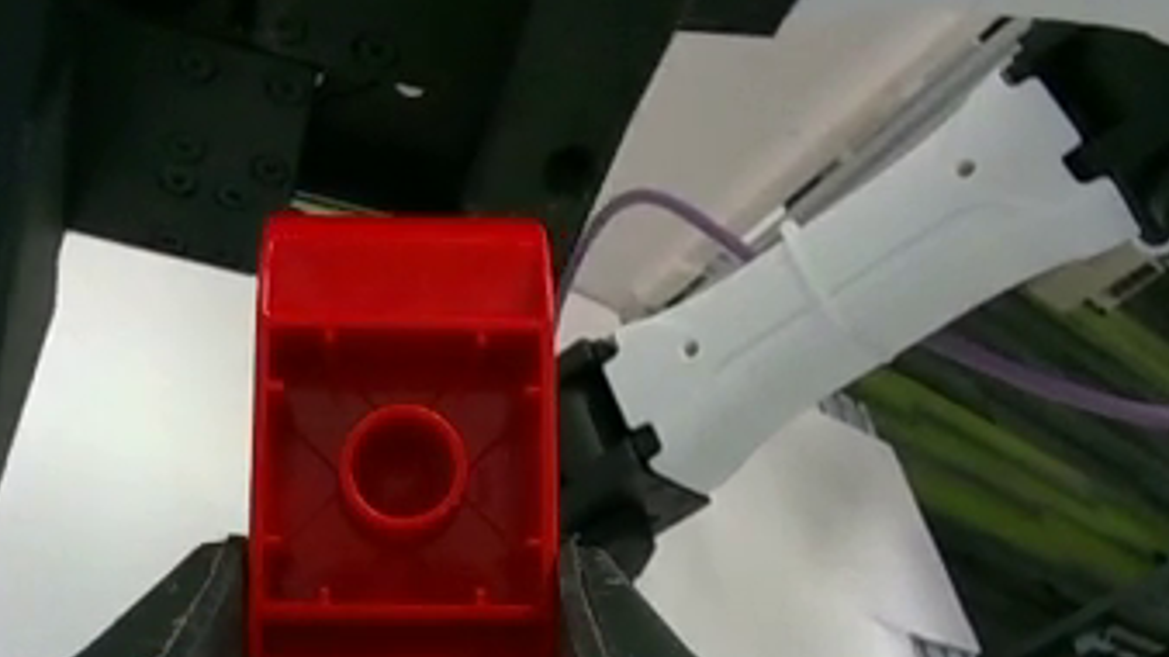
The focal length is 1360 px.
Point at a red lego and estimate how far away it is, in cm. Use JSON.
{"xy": [406, 333], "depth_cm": 14.6}
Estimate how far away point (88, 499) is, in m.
0.561
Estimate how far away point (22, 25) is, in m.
0.187
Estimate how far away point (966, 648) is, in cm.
102.1
